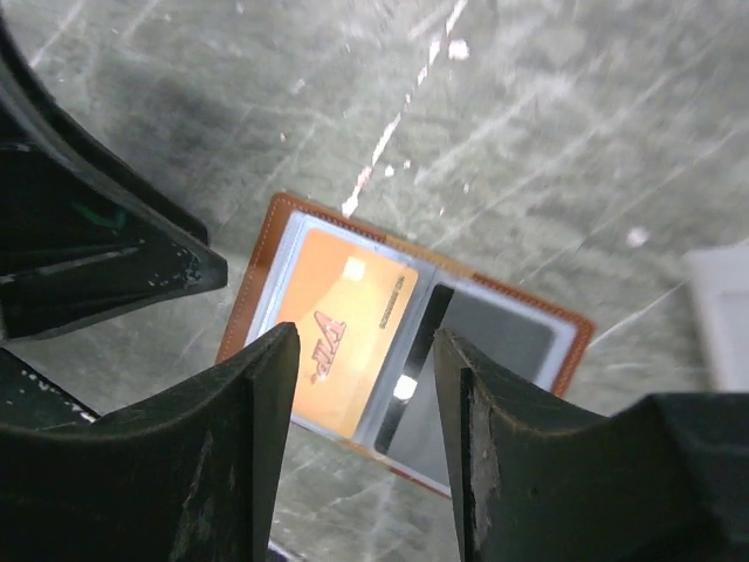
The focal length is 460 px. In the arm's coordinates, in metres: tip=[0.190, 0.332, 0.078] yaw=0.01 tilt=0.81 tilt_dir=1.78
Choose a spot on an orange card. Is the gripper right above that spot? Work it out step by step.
Orange card: pixel (346, 295)
Going straight down, the gripper lands at: (405, 300)
Error right in the image ≈ -0.028 m
Error up in the image ≈ 0.001 m
Image right, in the arm's axes = (cos(yaw), sin(yaw)) = (cos(0.01), sin(0.01)) = (1.000, 0.010)
Image up, in the arm's axes = (-sin(yaw), cos(yaw)) = (-0.010, 1.000)
Move = error right * image right + error up * image up = -0.028 * (1.000, 0.010) + 0.001 * (-0.010, 1.000) = (-0.028, 0.001) m
New position = tip + move = (0.190, 0.332) + (-0.028, 0.001) = (0.162, 0.333) m
Distance to move = sqrt((-0.028)^2 + 0.001^2) = 0.028 m
Lined up (within 0.02 m)? 0.028 >= 0.02, so no
